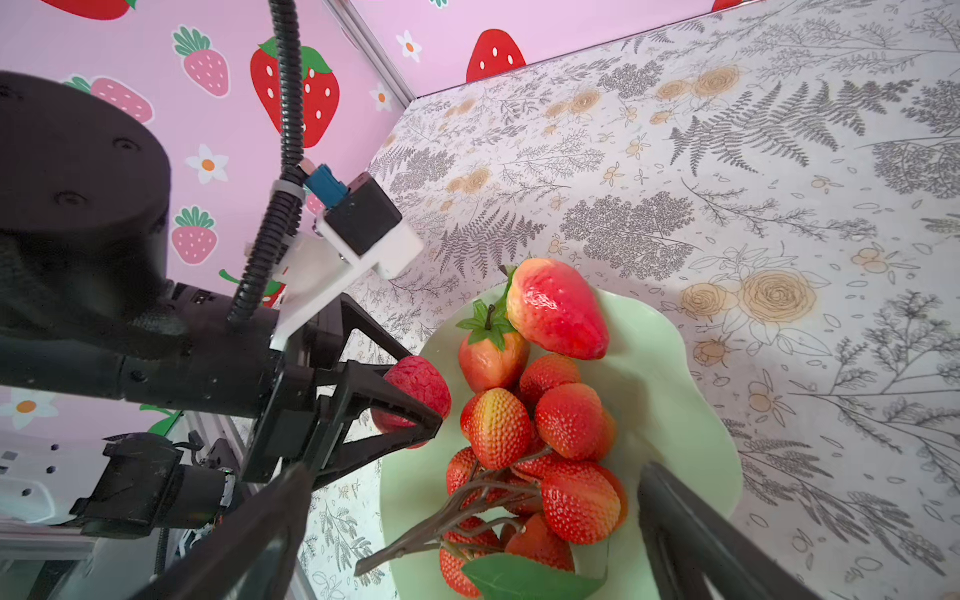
Going 20 cm along the direction the fingers point: short of the round red apple-like fruit at 418,386 still?
[1] Yes [2] No
Answer: 2
Quick one: is the round red apple-like fruit at 418,386 leftward of the tool tip?
[1] Yes [2] No
Answer: 1
